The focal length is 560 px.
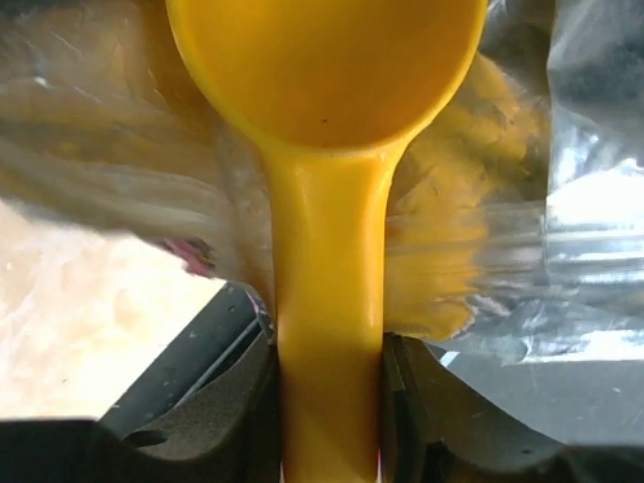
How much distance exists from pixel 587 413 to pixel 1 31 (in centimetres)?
50.4

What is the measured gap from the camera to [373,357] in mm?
115

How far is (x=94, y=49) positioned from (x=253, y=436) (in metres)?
0.094

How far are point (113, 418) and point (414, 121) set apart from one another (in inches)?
10.51

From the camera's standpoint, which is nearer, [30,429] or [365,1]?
[30,429]

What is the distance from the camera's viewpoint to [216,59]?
0.346 ft

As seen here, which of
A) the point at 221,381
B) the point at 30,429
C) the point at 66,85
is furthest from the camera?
the point at 66,85

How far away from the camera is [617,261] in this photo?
5.99 inches

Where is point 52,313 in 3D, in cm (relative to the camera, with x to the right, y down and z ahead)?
(-12.9, 3.5, 27.0)

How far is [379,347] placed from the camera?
11.8 cm

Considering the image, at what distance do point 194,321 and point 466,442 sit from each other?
0.245 m

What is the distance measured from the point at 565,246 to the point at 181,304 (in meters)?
0.203

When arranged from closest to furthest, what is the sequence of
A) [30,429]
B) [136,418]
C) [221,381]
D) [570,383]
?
[30,429] → [221,381] → [136,418] → [570,383]

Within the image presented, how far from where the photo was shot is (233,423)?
0.263 ft

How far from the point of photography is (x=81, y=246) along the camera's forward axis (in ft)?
0.867

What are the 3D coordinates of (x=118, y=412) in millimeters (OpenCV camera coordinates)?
(-110, 93, 305)

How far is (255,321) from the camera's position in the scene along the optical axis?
31.9cm

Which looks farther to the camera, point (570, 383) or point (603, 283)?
point (570, 383)

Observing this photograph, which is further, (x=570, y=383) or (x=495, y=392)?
(x=570, y=383)

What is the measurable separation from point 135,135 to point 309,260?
0.056 m

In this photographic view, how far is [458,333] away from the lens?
5.76 inches

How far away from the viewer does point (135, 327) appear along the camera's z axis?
0.290 metres

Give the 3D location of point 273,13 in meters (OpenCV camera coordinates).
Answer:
(-0.010, -0.045, 0.113)
